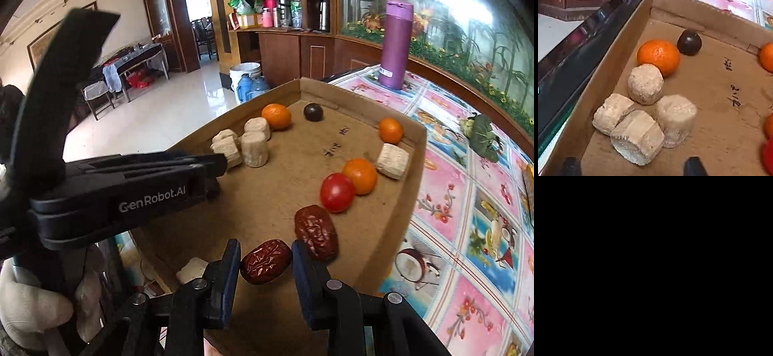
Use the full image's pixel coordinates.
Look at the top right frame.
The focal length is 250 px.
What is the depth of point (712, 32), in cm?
27.5
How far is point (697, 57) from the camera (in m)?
0.245
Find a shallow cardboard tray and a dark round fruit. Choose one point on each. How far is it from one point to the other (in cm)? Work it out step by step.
Shallow cardboard tray: pixel (748, 76), depth ≈ 24.2 cm
Dark round fruit: pixel (689, 42), depth ≈ 23.5 cm
Offset across the image ≈ 7.3 cm
Depth offset = 24.2 − 23.5 = 0.7 cm
Distance = √(offset across the image² + depth offset²) = √(7.3² + 0.7²) = 7.3 cm
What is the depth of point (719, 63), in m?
0.246
